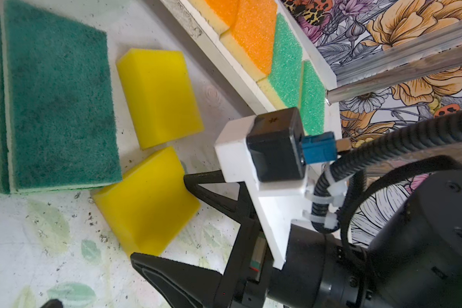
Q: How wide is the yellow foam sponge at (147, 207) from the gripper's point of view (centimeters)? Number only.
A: 8.0
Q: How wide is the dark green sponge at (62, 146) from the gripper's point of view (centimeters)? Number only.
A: 7.0
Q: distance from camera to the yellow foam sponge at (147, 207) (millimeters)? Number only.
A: 233
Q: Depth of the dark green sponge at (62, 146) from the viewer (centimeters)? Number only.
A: 17.3
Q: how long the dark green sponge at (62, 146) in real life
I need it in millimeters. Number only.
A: 115
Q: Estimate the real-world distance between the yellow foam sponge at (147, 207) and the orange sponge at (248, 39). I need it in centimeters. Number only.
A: 19.6
